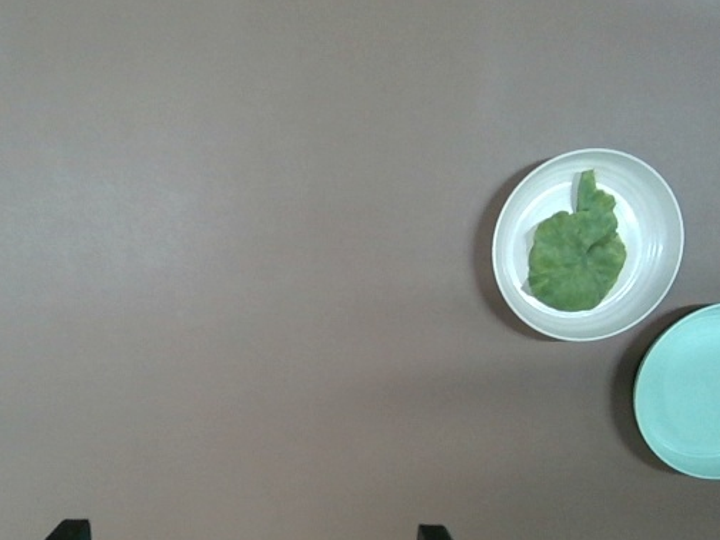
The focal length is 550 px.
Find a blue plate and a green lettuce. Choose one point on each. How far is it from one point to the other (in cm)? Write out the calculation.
Blue plate: pixel (689, 378), depth ≈ 61.0 cm
Green lettuce: pixel (578, 254), depth ≈ 58.0 cm
Offset in the image plane ≈ 19.4 cm
Depth offset = 61.0 − 58.0 = 3.0 cm
Total distance = √(offset in the image plane² + depth offset²) = √(19.4² + 3.0²) = 19.6 cm
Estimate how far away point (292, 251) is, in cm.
60.1
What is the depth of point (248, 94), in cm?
57.6
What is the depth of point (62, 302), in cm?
61.2
